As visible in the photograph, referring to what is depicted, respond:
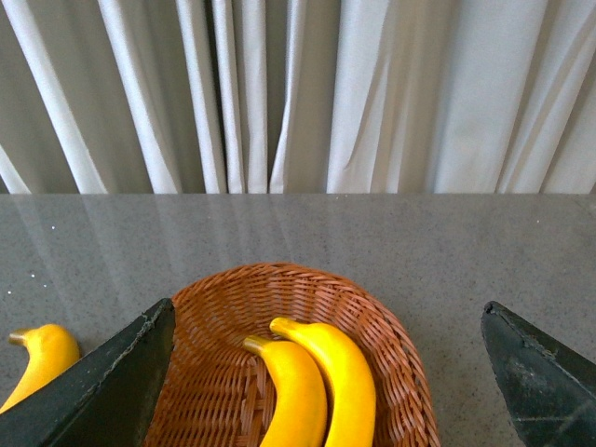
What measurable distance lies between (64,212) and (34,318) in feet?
0.808

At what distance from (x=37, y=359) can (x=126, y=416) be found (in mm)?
325

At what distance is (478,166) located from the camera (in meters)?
0.587

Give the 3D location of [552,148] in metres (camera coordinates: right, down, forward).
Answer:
(0.387, -0.121, 0.559)

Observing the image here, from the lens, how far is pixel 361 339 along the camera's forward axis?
32.9cm

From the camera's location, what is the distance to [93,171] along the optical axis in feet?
2.069

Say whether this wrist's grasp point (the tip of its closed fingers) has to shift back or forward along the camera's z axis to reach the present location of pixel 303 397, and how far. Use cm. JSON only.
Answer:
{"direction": "forward", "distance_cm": 16.2}

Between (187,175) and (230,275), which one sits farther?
(187,175)

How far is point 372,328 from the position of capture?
32.4cm

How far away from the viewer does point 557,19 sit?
18.10 inches

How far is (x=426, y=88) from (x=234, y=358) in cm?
45.2

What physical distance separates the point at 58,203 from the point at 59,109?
16.2cm

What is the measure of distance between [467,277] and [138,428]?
0.445 m

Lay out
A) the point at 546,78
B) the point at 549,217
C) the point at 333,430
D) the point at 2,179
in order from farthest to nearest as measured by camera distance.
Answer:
the point at 2,179, the point at 549,217, the point at 546,78, the point at 333,430

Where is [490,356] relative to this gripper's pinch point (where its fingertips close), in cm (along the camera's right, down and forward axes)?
(4.3, 1.1, -0.3)

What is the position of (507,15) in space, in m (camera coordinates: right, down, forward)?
(0.258, -0.262, 0.453)

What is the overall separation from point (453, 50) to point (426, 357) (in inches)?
16.01

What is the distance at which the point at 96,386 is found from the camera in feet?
0.217

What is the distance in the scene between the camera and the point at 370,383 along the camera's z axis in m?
0.273

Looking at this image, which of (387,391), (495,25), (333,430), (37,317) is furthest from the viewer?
(495,25)

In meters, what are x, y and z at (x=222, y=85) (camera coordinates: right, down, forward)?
(-0.112, -0.210, 0.543)

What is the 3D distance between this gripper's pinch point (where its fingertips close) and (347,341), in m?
0.226

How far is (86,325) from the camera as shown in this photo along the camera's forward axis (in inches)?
15.89

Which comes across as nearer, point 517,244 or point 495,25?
point 495,25

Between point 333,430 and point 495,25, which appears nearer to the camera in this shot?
point 333,430

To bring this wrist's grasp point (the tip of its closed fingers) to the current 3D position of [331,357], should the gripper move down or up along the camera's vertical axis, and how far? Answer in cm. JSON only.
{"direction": "down", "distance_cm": 8.1}

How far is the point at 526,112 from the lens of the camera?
531 mm
